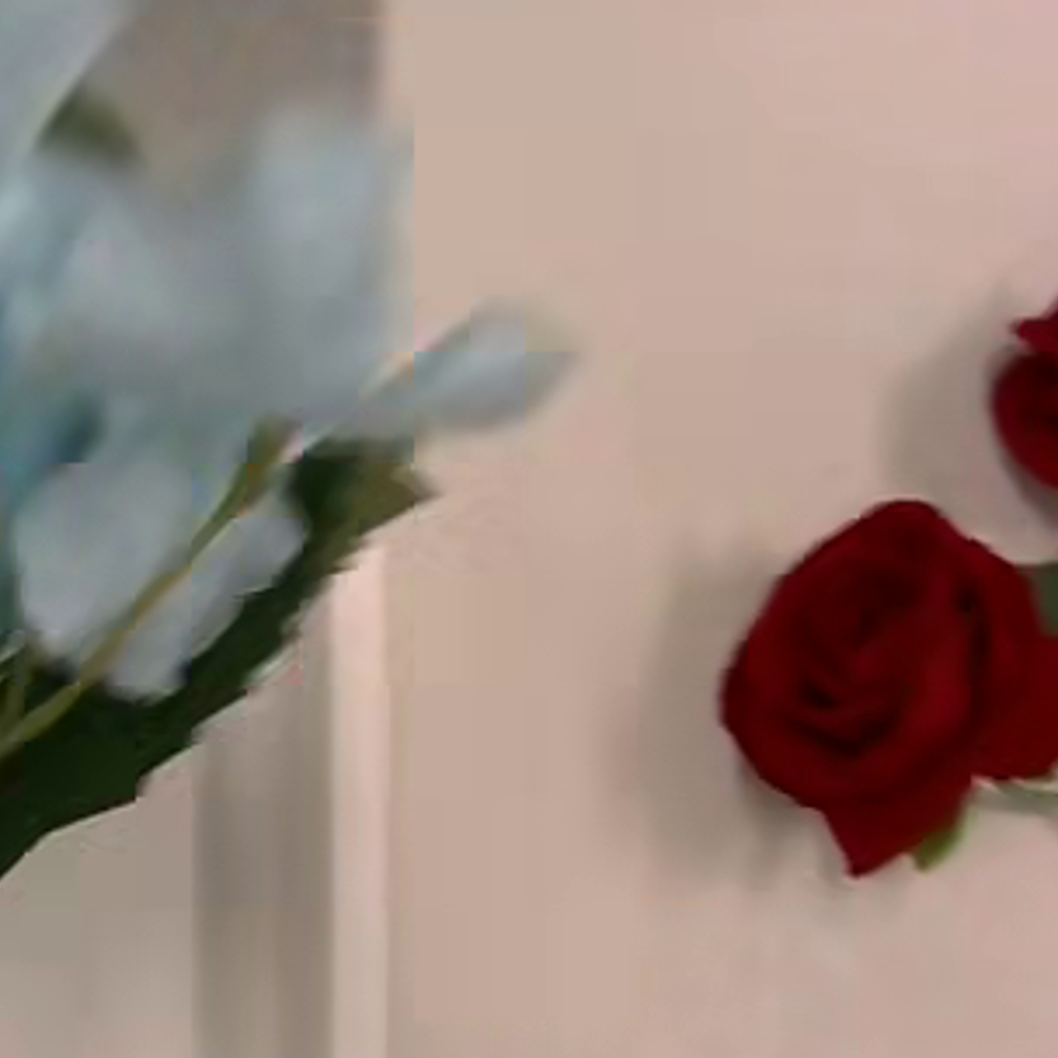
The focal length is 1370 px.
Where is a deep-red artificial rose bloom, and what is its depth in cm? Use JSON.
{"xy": [878, 680], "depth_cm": 32.1}
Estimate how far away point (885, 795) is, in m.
0.328
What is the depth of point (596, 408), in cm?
37.0
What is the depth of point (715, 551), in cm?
37.6
